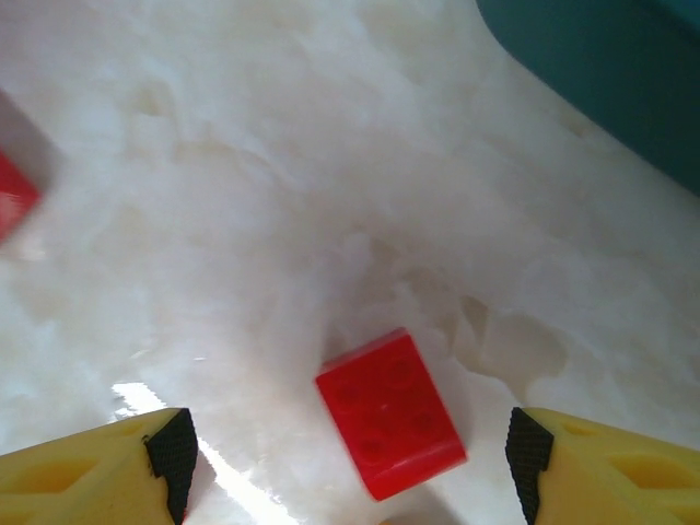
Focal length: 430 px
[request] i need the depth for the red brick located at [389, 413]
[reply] 12.4 centimeters
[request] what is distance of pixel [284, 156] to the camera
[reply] 14.6 centimeters
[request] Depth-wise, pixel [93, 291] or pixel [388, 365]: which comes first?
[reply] pixel [388, 365]
